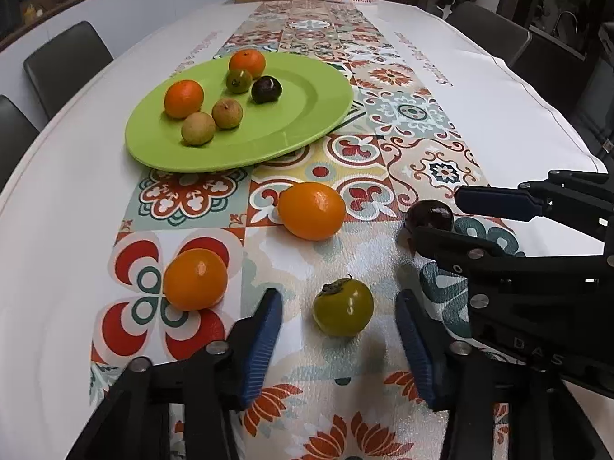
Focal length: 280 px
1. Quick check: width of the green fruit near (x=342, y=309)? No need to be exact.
Looks like 28 millimetres.
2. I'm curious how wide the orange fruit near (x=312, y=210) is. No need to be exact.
Looks like 38 millimetres.
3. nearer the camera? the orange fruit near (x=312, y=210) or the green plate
the orange fruit
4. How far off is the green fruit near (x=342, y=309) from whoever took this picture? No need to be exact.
I'd say 117 millimetres.
